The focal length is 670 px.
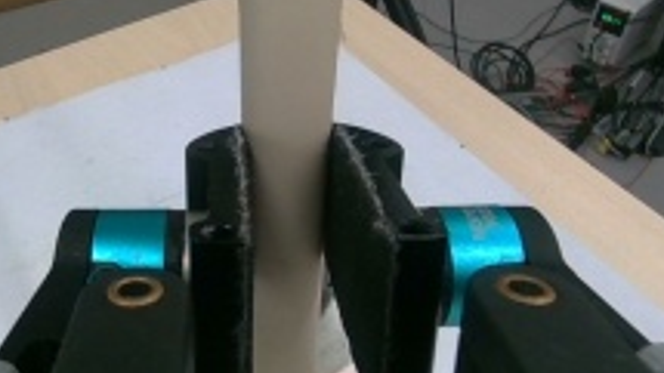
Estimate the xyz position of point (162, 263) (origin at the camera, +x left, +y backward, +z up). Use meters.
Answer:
(0.021, -0.079, -0.009)

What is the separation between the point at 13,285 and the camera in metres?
0.367

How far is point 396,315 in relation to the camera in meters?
0.080

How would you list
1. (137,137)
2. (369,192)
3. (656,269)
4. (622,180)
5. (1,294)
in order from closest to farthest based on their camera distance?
(369,192)
(1,294)
(656,269)
(137,137)
(622,180)

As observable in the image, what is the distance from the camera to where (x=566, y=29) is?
70.34 inches

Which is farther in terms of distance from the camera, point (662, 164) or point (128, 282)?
point (662, 164)

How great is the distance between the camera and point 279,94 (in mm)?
95

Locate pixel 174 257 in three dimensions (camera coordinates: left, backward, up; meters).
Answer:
(0.019, -0.080, -0.009)

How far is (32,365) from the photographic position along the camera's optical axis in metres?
0.068

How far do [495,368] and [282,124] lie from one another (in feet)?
0.152

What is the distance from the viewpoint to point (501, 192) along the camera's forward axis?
0.441m

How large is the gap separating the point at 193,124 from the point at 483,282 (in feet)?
1.377

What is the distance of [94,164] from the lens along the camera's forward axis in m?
0.440

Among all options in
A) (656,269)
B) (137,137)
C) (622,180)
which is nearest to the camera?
(656,269)

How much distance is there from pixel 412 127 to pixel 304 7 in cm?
39.6

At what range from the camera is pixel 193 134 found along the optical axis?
1.529 ft

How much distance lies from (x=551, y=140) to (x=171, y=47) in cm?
31.1

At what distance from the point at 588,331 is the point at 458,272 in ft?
0.057

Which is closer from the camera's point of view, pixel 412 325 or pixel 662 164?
pixel 412 325

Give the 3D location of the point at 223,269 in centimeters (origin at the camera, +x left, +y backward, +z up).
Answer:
(1.3, -7.7, -1.0)

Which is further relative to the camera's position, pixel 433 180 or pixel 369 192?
pixel 433 180

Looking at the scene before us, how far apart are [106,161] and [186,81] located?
0.334 feet

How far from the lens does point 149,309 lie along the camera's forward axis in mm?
65
